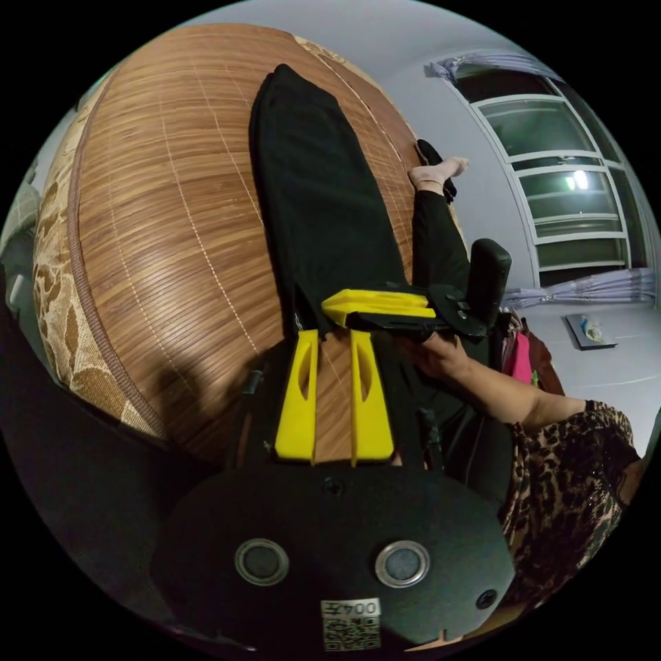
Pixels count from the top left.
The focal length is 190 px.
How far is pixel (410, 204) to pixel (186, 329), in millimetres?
816 millimetres
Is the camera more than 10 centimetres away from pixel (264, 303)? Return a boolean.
True
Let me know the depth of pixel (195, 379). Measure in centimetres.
17.6 centimetres
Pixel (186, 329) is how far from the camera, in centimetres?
17.3 centimetres
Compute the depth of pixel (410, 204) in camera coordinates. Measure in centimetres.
62.0 centimetres
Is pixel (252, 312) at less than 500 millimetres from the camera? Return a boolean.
True
